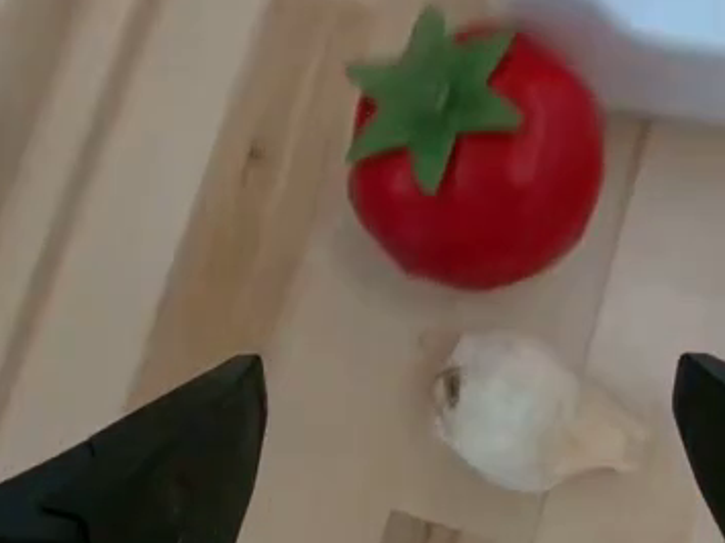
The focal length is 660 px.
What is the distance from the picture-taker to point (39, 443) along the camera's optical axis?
0.216 metres

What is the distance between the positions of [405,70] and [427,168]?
0.086ft

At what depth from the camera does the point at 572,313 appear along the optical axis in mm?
201

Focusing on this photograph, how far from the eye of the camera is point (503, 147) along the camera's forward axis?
0.145 metres

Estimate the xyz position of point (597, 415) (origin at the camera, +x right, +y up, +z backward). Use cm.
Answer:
(6.6, -4.1, -18.1)

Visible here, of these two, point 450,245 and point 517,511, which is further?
point 517,511

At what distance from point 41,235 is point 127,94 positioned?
2.15 inches

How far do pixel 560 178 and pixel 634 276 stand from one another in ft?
0.222

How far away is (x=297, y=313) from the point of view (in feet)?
0.693

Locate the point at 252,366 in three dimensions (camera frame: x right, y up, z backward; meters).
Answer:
(-0.017, -0.015, -0.103)

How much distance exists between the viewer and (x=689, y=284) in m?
0.198

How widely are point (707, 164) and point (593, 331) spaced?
6.5 centimetres

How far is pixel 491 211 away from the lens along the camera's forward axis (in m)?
0.148

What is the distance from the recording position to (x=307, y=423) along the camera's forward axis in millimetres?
207

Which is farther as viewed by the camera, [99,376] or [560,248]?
[99,376]

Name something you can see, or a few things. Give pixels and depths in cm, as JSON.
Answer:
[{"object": "white garlic bulb", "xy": [532, 411], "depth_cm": 16.3}, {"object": "red tomato", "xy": [476, 152], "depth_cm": 14.6}]

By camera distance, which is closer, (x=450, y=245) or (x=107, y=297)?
(x=450, y=245)

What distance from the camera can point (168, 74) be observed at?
0.226 m
